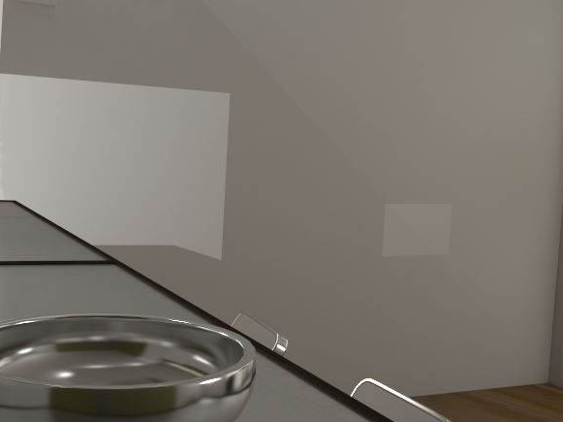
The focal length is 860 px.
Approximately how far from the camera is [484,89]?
5008 mm

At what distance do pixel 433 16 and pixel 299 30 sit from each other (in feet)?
2.83

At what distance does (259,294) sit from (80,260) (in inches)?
96.4

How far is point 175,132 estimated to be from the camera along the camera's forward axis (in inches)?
166

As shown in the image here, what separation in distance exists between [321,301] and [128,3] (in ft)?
6.06

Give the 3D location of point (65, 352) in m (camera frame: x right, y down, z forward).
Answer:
(-0.26, 0.17, 1.05)

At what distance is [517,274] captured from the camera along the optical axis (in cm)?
528

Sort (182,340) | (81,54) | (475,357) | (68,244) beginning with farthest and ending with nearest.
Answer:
(475,357), (81,54), (68,244), (182,340)

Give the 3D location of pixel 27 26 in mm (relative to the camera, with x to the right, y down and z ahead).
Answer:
(-1127, -820, 3850)

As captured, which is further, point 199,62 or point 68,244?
point 199,62

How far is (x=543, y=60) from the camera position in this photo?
5.19 meters

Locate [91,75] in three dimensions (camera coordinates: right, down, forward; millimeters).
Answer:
(-876, -628, 3998)

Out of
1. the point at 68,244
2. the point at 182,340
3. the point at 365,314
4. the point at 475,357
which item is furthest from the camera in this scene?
the point at 475,357

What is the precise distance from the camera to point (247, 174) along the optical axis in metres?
4.40

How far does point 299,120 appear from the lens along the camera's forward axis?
14.7 ft

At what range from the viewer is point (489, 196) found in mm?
5114

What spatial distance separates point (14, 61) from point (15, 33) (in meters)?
0.12

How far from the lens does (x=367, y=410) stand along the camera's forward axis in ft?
3.53

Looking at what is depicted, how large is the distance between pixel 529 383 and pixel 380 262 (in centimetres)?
143

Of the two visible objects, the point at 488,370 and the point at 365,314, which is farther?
the point at 488,370

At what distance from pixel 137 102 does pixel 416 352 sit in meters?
2.17

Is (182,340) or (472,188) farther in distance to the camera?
(472,188)

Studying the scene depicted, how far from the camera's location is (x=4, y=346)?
991 millimetres
